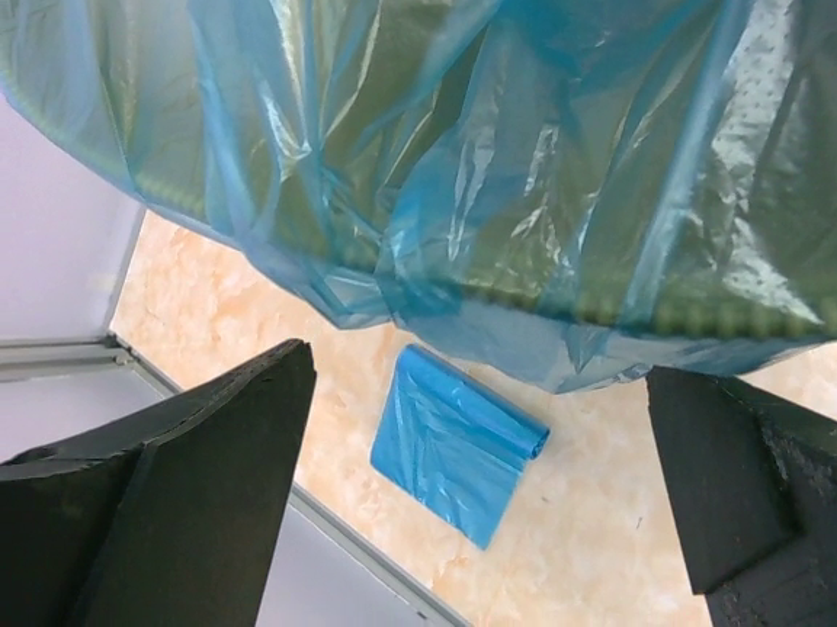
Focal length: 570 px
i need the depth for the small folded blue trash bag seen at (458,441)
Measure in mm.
Close to 394 millimeters.
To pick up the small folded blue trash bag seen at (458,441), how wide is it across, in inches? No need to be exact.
Approximately 4 inches.
